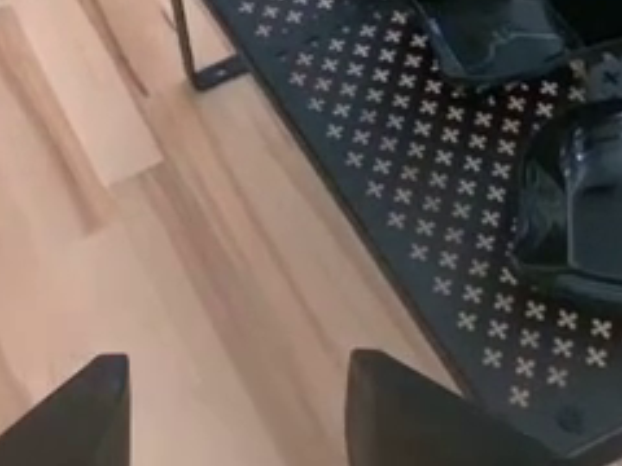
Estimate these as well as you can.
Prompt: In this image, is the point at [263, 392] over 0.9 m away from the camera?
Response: No

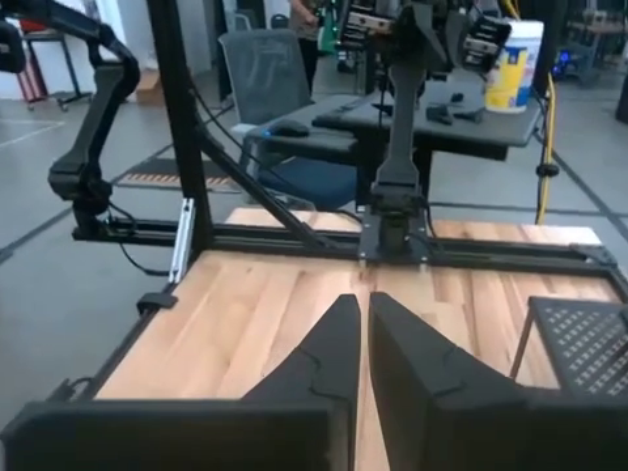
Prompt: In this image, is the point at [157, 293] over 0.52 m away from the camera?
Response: Yes

